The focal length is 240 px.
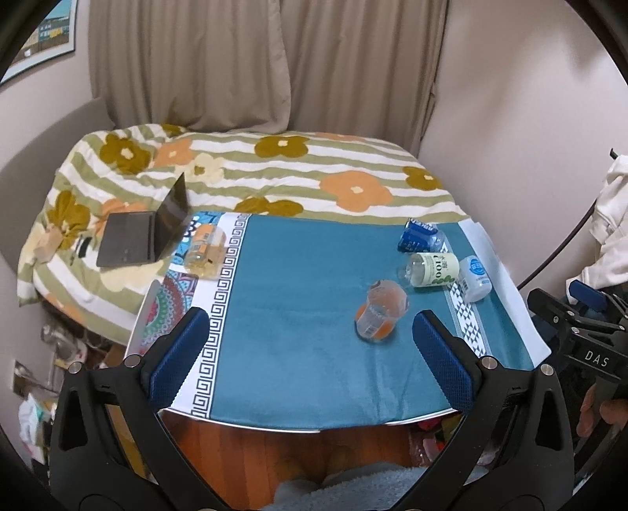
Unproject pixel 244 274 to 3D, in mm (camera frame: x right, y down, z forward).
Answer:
(-116, 57, 402)

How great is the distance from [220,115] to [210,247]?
1233 millimetres

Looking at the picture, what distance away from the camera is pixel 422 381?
0.290 meters

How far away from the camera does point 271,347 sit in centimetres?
32.0

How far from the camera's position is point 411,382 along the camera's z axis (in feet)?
0.951

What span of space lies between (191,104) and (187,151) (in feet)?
1.514

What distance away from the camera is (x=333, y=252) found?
458 millimetres

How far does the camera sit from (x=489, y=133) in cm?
82.3

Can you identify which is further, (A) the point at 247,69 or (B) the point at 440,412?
(A) the point at 247,69

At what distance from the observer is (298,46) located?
1.024m

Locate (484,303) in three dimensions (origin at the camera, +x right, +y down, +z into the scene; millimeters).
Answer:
(356, 128, 396)

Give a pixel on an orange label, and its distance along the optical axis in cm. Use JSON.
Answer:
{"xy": [387, 327], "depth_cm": 30.5}

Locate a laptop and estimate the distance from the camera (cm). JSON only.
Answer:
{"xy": [145, 232], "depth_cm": 69.2}

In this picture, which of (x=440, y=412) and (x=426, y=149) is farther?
(x=426, y=149)

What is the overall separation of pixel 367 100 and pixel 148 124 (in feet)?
4.483

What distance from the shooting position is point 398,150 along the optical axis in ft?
4.326

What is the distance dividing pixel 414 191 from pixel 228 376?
982 mm

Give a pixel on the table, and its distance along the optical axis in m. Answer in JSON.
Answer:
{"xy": [294, 315], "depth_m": 0.361}

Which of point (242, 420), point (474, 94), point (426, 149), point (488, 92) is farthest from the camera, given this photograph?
point (426, 149)

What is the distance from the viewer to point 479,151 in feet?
3.000

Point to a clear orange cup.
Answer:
[206,252]
